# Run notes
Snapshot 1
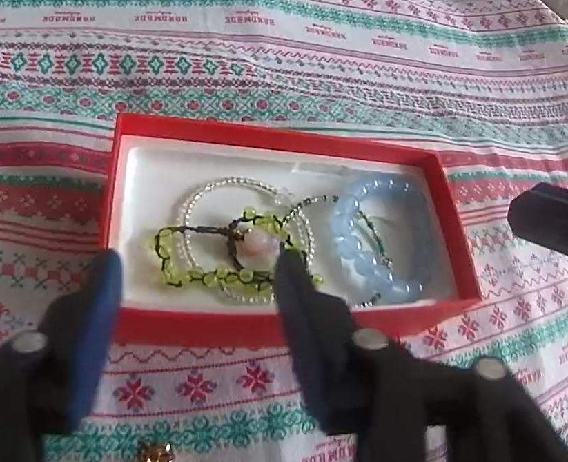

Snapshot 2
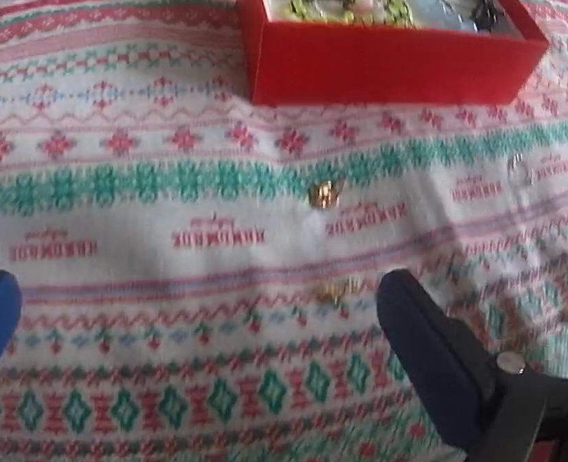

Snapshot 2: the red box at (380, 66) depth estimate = 0.20 m
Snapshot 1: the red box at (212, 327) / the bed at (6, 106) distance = 0.16 m
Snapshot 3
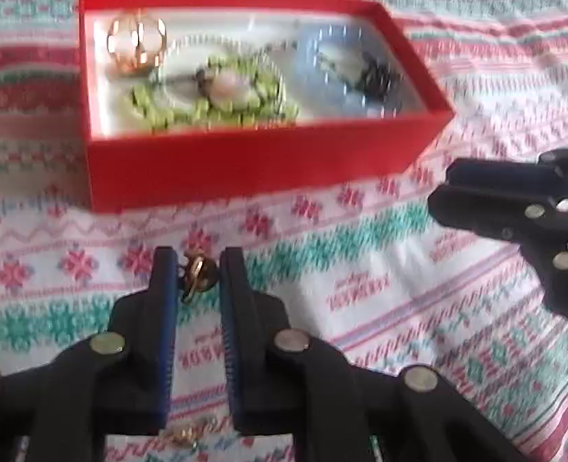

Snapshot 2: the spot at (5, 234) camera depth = 0.15 m
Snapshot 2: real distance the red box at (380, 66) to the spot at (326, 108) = 0.04 m
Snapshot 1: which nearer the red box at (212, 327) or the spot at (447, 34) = the red box at (212, 327)
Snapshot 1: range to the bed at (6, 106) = 0.19 m
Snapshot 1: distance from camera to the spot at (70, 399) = 0.07 m
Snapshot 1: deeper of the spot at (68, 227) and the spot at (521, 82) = the spot at (521, 82)
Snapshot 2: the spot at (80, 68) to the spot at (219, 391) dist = 0.17 m
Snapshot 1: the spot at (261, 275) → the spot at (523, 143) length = 0.33 m
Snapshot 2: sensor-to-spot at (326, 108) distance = 0.22 m
